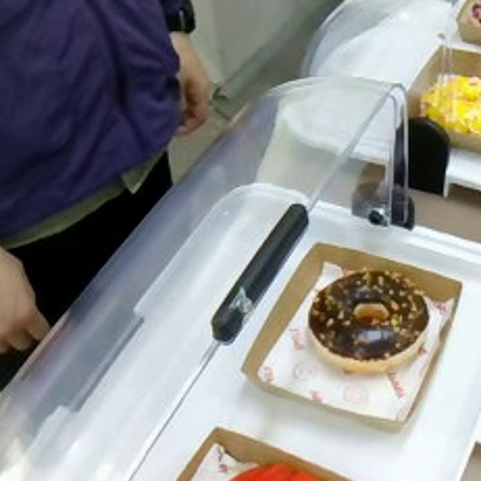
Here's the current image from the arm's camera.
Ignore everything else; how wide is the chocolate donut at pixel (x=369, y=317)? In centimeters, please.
Roughly 9.1 cm

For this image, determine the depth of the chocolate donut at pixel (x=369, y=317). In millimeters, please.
Roughly 583 mm

